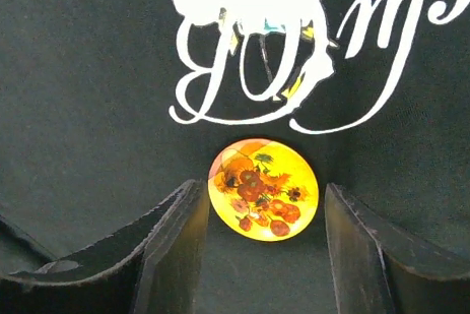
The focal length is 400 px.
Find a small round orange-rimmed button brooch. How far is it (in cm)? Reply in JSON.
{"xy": [263, 186], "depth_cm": 15.0}
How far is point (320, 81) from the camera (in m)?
0.13
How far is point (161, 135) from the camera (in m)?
0.15
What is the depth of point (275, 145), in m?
0.14
